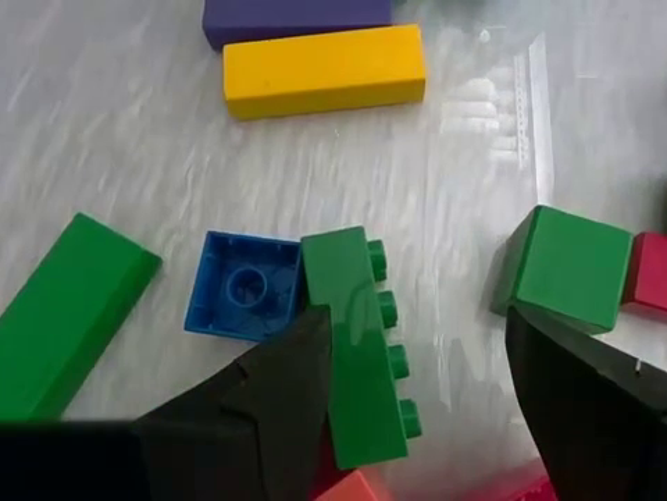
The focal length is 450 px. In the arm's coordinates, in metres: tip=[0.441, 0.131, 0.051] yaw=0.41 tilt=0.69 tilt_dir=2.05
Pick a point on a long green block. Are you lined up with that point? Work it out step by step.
Long green block: pixel (359, 348)
Spot straight below the gripper: (413, 350)
Gap right in the image ≈ -0.016 m
Gap up in the image ≈ -0.003 m
Image right, in the arm's axes = (cos(yaw), sin(yaw)) = (cos(0.41), sin(0.41)) = (0.917, 0.399)
Image up, in the arm's axes = (-sin(yaw), cos(yaw)) = (-0.399, 0.917)
Move = gap right * image right + gap up * image up = -0.016 * (0.917, 0.399) + (-0.003) * (-0.399, 0.917) = (-0.013, -0.009) m
New position = tip + move = (0.441, 0.131) + (-0.013, -0.009) = (0.428, 0.122) m
Length of the move = sqrt((-0.013)^2 + (-0.009)^2) = 0.016 m
Lined up (within 0.02 m)? 0.016 < 0.02, so yes
